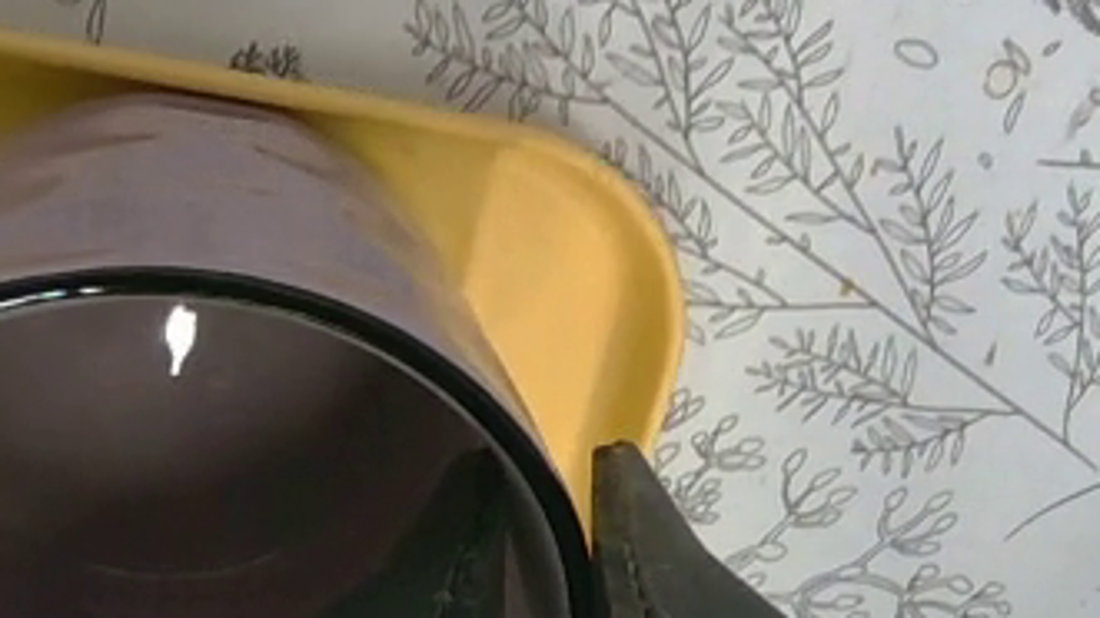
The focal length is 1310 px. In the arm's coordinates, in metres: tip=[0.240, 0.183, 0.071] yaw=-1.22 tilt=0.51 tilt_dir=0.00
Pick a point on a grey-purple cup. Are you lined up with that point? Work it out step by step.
Grey-purple cup: pixel (111, 466)
Going straight down, the gripper lands at: (477, 272)
Offset right in the image ≈ -0.057 m
Offset up in the image ≈ -0.018 m
Image right, in the arm's axes = (cos(yaw), sin(yaw)) = (cos(-1.22), sin(-1.22)) = (0.344, -0.939)
Image up, in the arm's axes = (-sin(yaw), cos(yaw)) = (0.939, 0.344)
Move = offset right × image right + offset up × image up = -0.057 × (0.344, -0.939) + (-0.018) × (0.939, 0.344) = (-0.037, 0.047) m
New position = tip + move = (0.240, 0.183) + (-0.037, 0.047) = (0.203, 0.230) m
Length of the move = √((-0.037)² + 0.047²) = 0.060 m
Lined up (within 0.02 m)? 0.060 ≥ 0.02, so no
